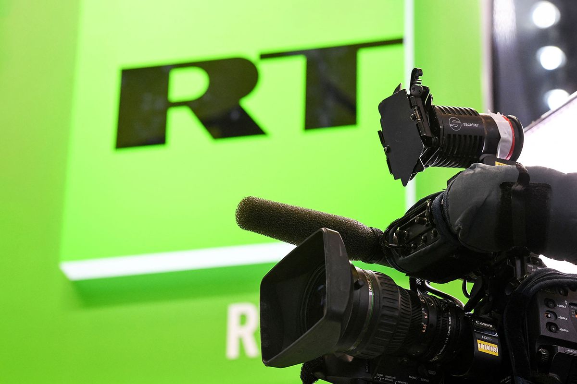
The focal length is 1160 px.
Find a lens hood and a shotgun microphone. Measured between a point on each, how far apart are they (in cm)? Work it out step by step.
Lens hood: pixel (296, 291), depth ≈ 130.3 cm
Shotgun microphone: pixel (307, 225), depth ≈ 133.3 cm
Offset in the image plane ≈ 7.5 cm
Depth offset = 133.3 − 130.3 = 3.0 cm
Distance = √(offset in the image plane² + depth offset²) = √(7.5² + 3.0²) = 8.1 cm
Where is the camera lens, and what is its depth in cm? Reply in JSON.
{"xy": [397, 322], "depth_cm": 127.7}
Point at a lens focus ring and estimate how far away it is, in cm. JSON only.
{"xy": [386, 319], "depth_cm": 126.7}
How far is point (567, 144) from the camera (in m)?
1.626
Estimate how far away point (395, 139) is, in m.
1.378
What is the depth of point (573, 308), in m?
1.305
